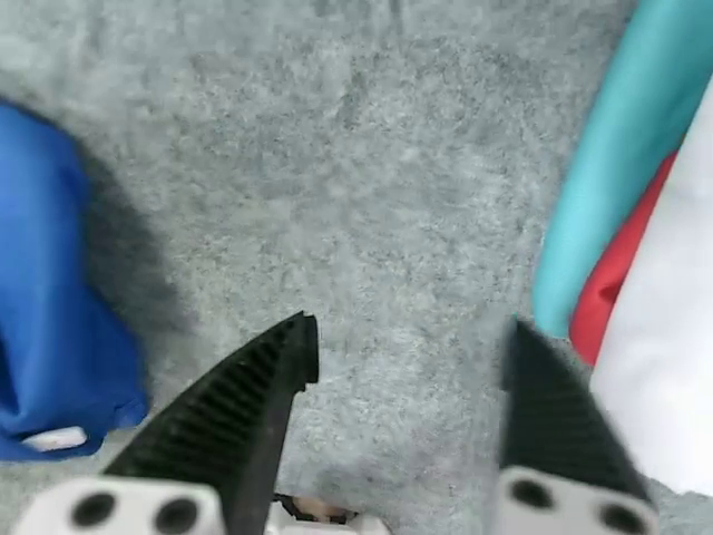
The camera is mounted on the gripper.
Which one is deeper in the image, the surface at (262, 346) or the surface at (619, 101)?

The surface at (619, 101).

how far away is the surface at (360, 332) from the camera in this shot

220 millimetres.

Okay, how far behind the surface at (623, 400) does the surface at (255, 167) sit?

32 millimetres.

Verify: the surface at (674, 269) has smaller depth from the camera than the surface at (137, 112). Answer yes or no.

Yes.

